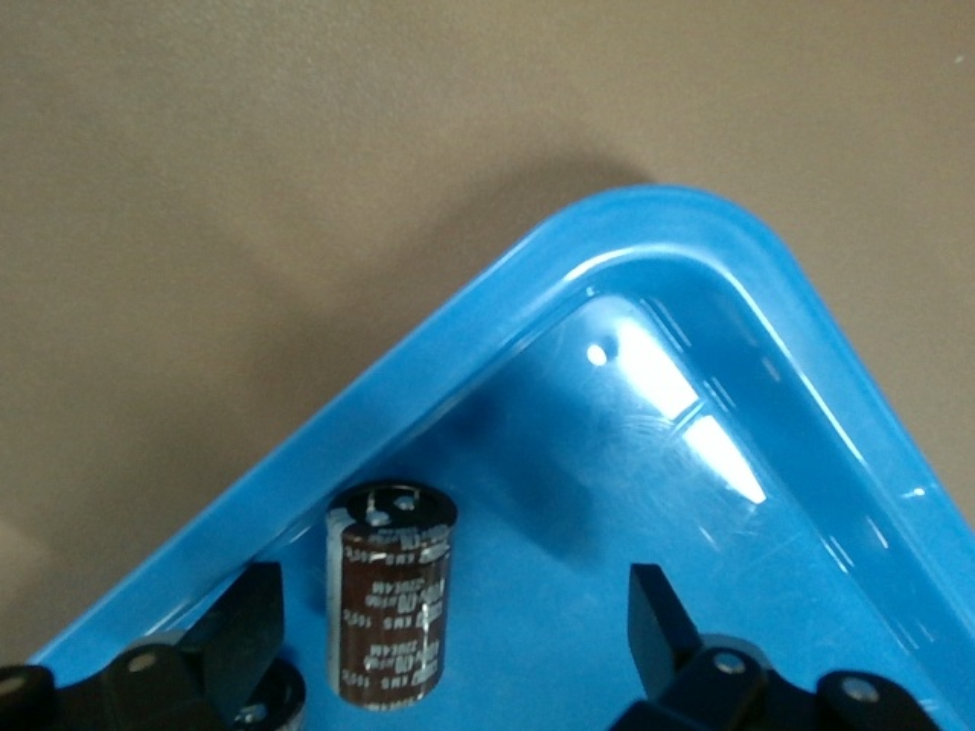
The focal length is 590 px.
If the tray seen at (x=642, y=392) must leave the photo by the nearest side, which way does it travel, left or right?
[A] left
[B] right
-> [B] right
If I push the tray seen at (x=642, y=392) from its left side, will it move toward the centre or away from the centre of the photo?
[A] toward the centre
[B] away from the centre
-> [B] away from the centre
